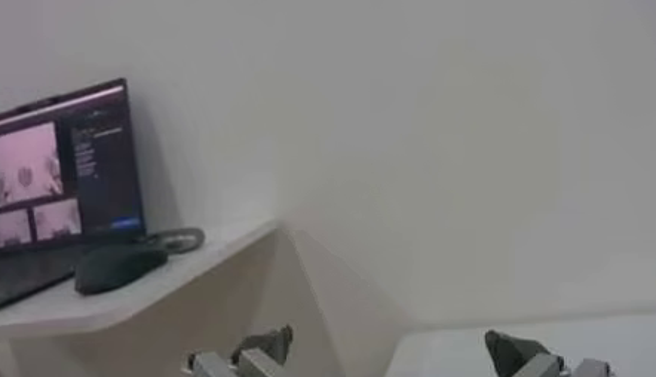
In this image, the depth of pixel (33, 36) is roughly 89.0 cm.
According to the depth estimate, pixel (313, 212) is 75.0 cm from the camera.
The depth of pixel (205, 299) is 85.1 cm.
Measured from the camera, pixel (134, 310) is 47.3 cm away.
